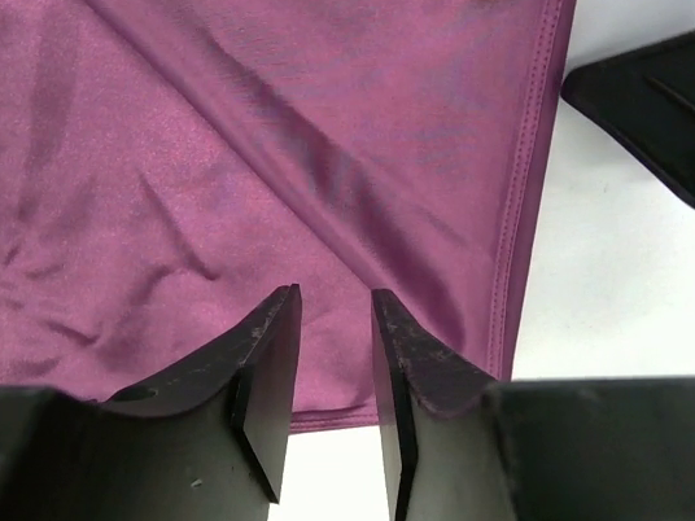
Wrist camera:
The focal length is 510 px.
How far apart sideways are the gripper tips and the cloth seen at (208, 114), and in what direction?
5.5 cm to the left, more or less.
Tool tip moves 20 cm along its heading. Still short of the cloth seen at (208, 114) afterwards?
no
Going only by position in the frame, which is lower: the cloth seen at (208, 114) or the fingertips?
The fingertips are lower in the frame.
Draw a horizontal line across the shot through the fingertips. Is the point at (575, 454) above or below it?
In the shot, the point at (575, 454) is below the fingertips.
